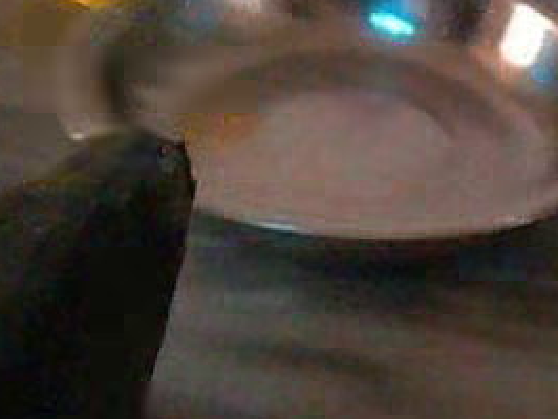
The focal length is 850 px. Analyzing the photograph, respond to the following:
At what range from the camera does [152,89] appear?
0.265 metres

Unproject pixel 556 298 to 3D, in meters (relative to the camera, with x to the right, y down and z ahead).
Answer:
(0.070, 0.023, 0.210)

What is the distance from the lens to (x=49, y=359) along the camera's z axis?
0.069 m

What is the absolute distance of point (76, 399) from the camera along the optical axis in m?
0.075

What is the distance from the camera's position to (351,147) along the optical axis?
10.14 inches

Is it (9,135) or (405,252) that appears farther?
(9,135)

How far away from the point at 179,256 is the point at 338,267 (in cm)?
11.7

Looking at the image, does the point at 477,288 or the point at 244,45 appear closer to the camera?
the point at 477,288

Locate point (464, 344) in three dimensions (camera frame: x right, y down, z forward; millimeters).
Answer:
(43, 32, 199)

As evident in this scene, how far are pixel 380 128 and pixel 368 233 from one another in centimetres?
8.6

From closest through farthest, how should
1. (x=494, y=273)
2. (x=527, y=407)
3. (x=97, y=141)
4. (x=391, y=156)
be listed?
(x=97, y=141) → (x=527, y=407) → (x=494, y=273) → (x=391, y=156)

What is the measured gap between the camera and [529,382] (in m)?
0.190

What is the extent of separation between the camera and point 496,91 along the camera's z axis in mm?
270

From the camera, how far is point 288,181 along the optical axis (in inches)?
9.65

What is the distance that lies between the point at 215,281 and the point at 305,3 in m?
0.122

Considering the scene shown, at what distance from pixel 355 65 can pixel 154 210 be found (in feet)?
0.682

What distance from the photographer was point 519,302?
20.9 centimetres

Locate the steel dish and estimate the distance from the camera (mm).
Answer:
(353, 95), 278 mm
